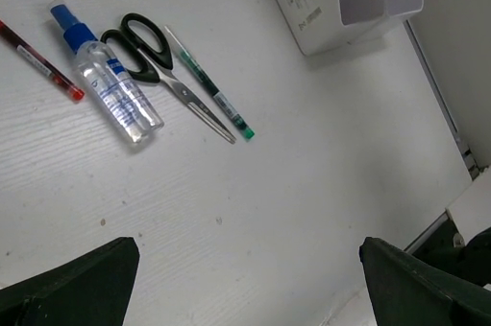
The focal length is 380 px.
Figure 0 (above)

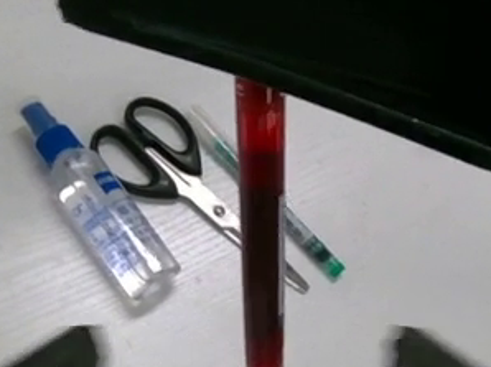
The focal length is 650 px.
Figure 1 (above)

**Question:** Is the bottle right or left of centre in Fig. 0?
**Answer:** left

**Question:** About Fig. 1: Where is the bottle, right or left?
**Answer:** left

